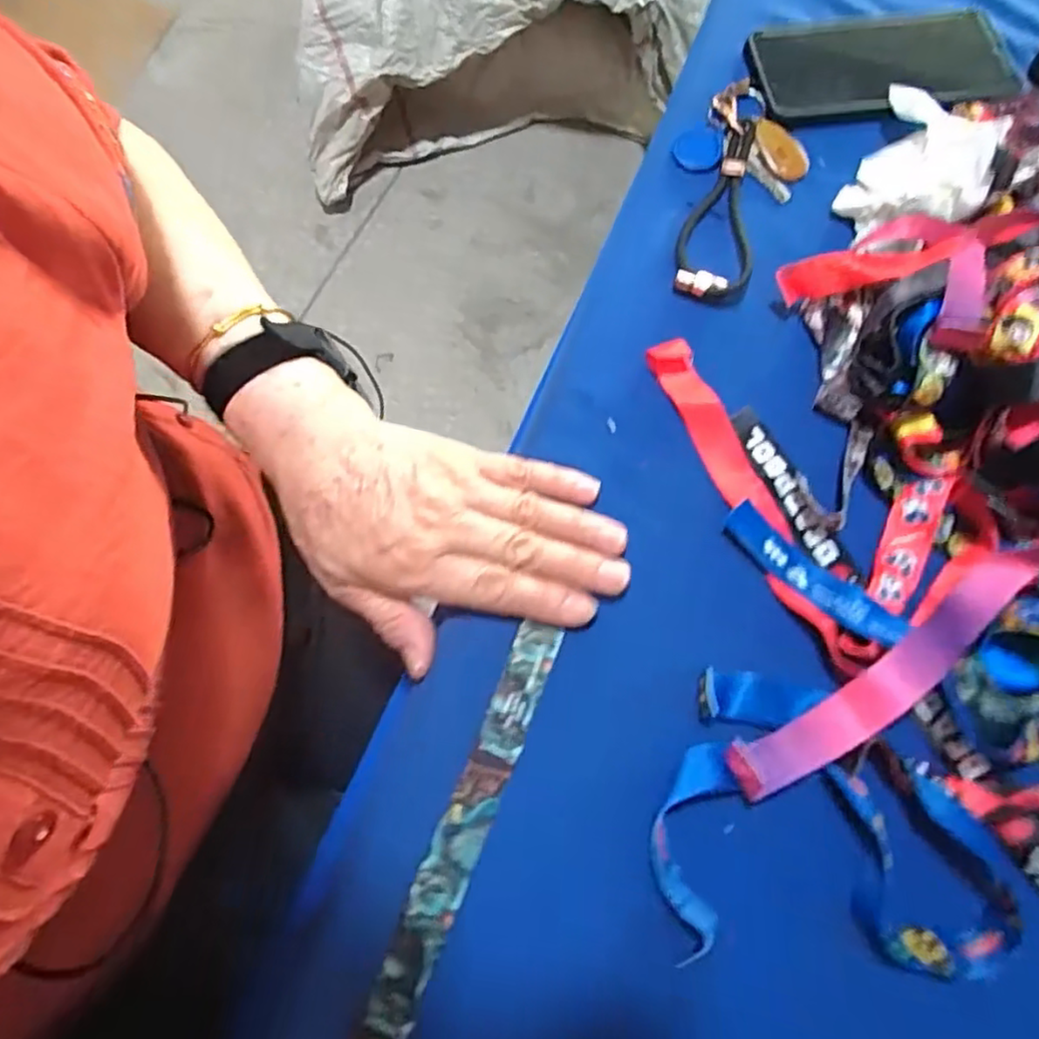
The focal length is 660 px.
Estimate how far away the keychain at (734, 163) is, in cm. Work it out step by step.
Edges: (748, 80), (691, 300)
True span: about 13.8 cm
Span in pixels = sqrt((748 - 691)^2 + (300 - 80)^2) = 227 px
Distance = focal length * true span / span in pixels = 660 * 13.8 / 227 = 40.1 cm
